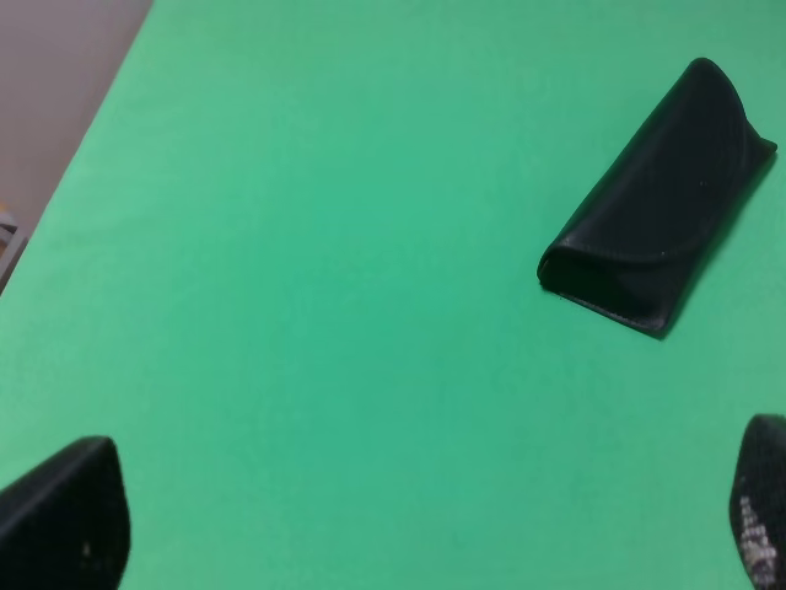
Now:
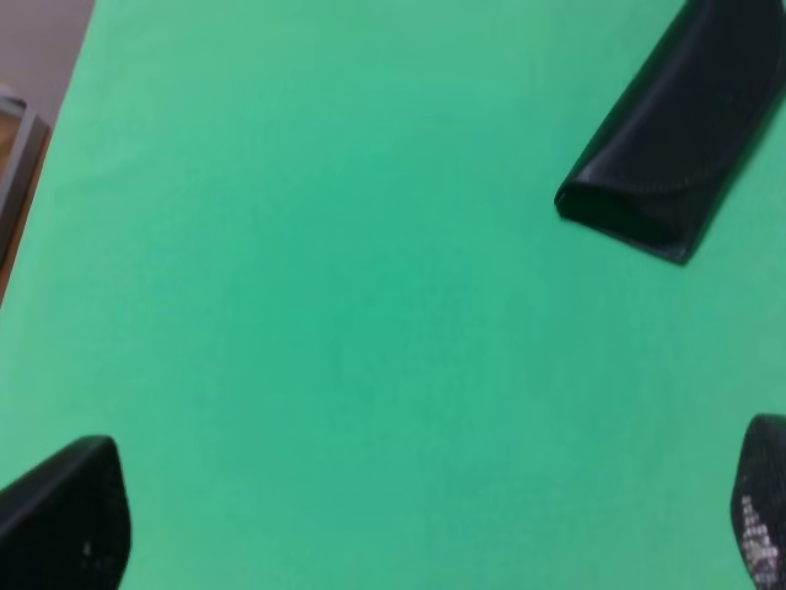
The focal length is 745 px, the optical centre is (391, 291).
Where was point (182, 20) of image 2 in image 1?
[194, 103]
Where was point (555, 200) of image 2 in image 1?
[538, 270]
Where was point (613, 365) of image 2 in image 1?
[595, 428]
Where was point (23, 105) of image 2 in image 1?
[13, 230]
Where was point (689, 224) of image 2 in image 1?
[666, 297]
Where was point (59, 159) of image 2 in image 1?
[56, 209]
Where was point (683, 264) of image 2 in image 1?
[662, 338]
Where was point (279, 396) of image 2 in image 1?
[249, 441]
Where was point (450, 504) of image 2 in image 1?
[423, 562]
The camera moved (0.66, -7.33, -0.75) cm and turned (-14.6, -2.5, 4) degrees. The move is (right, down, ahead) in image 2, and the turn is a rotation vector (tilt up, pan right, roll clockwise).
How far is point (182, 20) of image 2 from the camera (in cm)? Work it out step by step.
Match in image 1: (194, 103)
Lens distortion: small
With the camera's turn undone = (194, 103) rotated by (14.6, 2.5, -4) degrees = (190, -99)
Disparity in y = -99 - 20 = -119 px
Pixels from centre = -99 - 291 = -390 px
Depth = (focal length × move down - pixels from centre × move ahead) / disparity = (745 × (-7.33) - (-390) × (-0.75)) / (-119) = (-5460.85 - 292.5) / (-119) = -5753.35 / (-119) = 48.3 cm
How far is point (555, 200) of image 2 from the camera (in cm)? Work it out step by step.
Match in image 1: (538, 270)
Lens distortion: small
With the camera's turn undone = (538, 270) rotated by (14.6, 2.5, -4) degrees = (571, 61)
Disparity in y = 61 - 200 = -139 px
Pixels from centre = 61 - 291 = -230 px
Depth = (focal length × move down - pixels from centre × move ahead) / disparity = (745 × (-7.33) - (-230) × (-0.75)) / (-139) = (-5460.85 - 172.5) / (-139) = -5633.35 / (-139) = 40.5 cm
